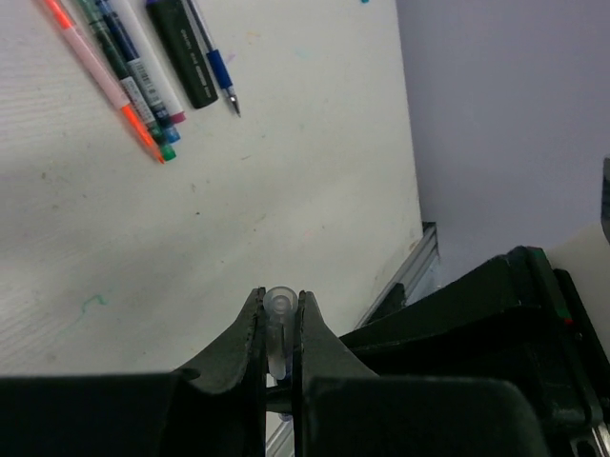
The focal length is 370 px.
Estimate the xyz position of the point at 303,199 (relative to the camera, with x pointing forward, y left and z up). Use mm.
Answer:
(407, 8, 35)

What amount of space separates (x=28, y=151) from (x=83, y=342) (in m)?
0.117

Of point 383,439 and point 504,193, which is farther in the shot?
point 504,193

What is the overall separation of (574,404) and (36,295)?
0.253 m

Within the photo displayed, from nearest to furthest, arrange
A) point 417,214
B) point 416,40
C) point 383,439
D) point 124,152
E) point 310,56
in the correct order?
1. point 383,439
2. point 124,152
3. point 310,56
4. point 416,40
5. point 417,214

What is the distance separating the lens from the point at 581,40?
0.506 meters

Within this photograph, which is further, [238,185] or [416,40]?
[416,40]

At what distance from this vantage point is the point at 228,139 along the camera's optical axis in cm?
31.6

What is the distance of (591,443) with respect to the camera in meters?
0.112

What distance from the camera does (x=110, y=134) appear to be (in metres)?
0.236

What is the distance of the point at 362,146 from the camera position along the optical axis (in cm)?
50.8

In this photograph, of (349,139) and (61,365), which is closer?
(61,365)

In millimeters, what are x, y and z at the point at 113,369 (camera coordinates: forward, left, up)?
(246, 132, -92)

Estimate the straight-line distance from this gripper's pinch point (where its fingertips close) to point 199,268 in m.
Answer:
0.171

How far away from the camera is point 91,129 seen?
0.227 meters

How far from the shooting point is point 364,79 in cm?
50.3

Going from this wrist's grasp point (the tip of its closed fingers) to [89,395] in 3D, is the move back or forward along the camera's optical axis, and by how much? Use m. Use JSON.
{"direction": "back", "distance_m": 0.117}

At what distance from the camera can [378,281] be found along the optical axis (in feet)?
1.881

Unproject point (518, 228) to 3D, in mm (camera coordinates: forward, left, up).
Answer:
(667, -374, 5)

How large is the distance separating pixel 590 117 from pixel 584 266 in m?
0.542

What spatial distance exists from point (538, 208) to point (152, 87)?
63.0 centimetres

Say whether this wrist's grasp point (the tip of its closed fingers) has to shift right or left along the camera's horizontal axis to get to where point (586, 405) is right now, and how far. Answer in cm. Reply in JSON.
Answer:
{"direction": "right", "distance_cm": 8.8}

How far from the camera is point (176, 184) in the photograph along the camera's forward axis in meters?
0.278

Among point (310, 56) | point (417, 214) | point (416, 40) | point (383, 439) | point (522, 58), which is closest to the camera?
point (383, 439)

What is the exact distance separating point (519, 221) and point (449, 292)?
605mm

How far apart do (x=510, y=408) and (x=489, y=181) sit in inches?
27.62

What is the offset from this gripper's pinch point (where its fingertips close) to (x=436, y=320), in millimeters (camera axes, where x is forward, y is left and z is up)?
(-5, -57, -10)
